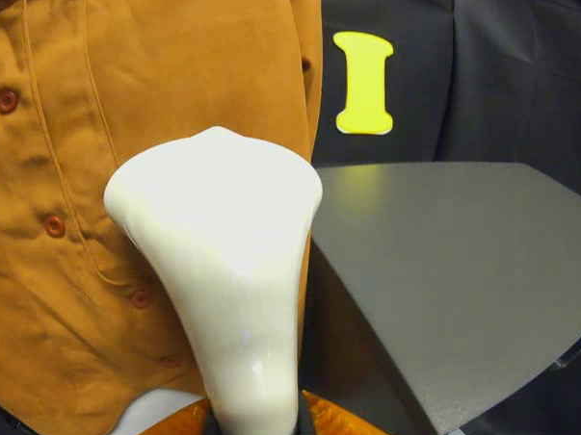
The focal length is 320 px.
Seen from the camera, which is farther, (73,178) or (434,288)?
(434,288)

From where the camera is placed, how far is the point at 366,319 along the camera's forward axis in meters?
0.173

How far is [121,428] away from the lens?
0.226 m

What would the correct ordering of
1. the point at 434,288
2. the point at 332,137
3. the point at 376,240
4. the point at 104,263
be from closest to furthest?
the point at 104,263 < the point at 434,288 < the point at 376,240 < the point at 332,137

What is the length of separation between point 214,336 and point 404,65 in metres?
0.883

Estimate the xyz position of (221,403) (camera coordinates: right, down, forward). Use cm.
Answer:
(-2.6, 8.3, 10.0)

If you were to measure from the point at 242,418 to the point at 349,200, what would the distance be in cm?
23.9

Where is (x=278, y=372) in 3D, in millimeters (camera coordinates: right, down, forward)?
(-3, 68, 107)

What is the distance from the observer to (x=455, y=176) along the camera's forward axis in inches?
14.78

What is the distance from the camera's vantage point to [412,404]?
122 mm

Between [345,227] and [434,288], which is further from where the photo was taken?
[345,227]

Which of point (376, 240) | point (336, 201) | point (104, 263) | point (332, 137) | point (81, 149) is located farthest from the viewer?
point (332, 137)

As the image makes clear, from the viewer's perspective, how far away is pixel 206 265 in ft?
0.358

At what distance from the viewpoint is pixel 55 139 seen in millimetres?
137

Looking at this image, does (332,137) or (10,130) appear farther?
(332,137)

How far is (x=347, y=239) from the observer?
24.4cm

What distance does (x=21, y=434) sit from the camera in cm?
57.7

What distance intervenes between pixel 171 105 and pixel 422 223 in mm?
227

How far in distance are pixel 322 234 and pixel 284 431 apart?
0.174 metres

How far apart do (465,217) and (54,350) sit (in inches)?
15.83

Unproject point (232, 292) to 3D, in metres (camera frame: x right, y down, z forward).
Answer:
(-0.021, 0.030, 0.109)

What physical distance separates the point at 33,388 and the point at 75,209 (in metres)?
0.209

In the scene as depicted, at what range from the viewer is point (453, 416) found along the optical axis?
0.353 feet
